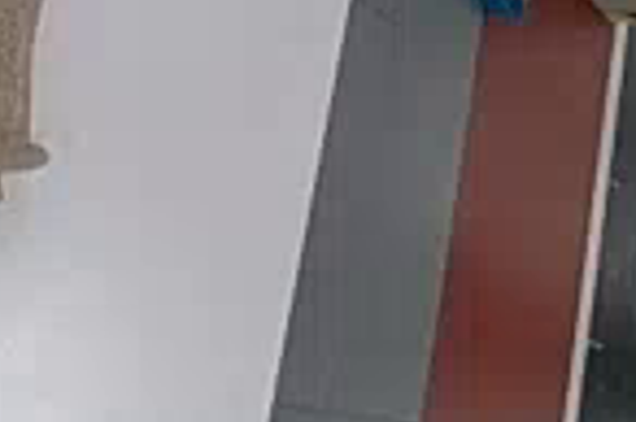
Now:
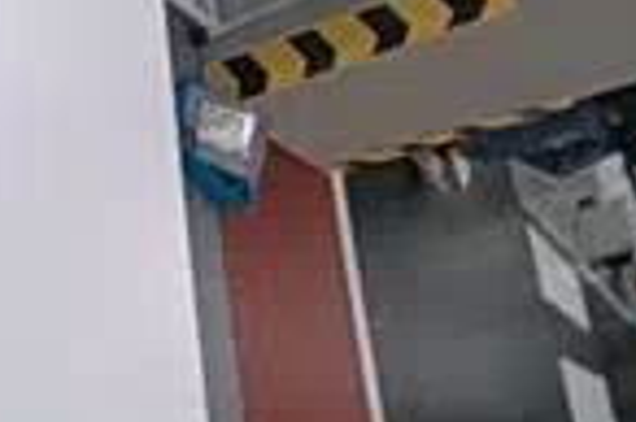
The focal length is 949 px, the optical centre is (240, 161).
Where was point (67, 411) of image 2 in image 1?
out of view
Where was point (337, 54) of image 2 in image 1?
out of view
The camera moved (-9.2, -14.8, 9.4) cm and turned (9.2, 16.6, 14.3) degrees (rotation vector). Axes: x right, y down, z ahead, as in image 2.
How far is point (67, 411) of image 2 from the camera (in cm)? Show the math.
Same point in image 1: out of view, so can't triangulate
Estimated depth ≈ 34.7 cm
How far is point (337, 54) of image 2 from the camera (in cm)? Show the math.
Same point in image 1: out of view, so can't triangulate
Estimated depth ≈ 235.5 cm
